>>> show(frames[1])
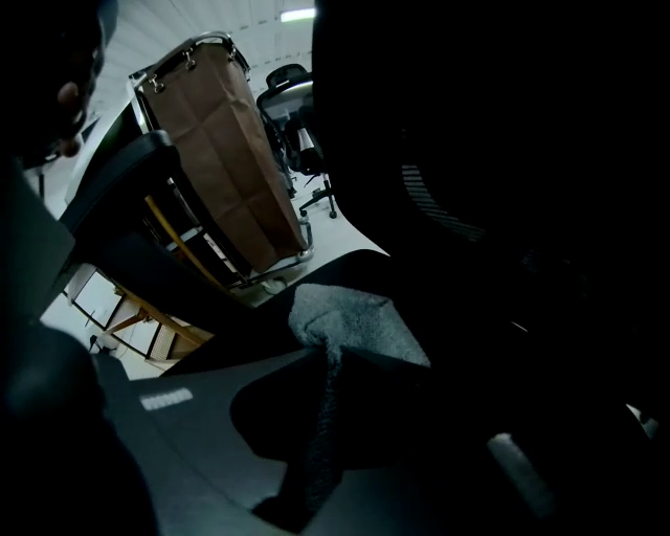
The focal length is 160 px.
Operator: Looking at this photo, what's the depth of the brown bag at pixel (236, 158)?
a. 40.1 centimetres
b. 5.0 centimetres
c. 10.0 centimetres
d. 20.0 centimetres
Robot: a
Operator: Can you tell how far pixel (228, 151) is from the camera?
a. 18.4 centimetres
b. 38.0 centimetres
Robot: b
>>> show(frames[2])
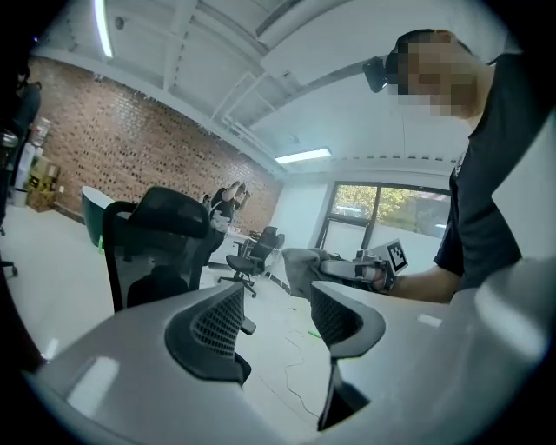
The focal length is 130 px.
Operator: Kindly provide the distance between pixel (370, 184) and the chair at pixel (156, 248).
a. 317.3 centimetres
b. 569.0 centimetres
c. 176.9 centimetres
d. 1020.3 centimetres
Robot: a
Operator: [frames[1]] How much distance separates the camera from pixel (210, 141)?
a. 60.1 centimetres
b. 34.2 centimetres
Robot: b
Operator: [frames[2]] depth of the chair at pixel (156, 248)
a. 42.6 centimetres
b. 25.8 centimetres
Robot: a
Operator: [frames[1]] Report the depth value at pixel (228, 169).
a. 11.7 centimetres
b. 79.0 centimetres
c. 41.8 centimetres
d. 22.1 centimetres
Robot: c
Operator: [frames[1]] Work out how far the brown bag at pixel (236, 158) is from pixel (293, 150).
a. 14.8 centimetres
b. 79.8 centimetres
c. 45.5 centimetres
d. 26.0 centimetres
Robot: b
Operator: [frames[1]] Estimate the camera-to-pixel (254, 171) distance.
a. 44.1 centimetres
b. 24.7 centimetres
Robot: a
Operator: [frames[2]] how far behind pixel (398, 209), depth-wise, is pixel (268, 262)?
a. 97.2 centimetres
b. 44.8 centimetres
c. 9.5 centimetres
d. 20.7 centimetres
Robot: a
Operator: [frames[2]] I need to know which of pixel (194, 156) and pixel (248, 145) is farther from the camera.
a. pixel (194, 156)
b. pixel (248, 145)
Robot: b
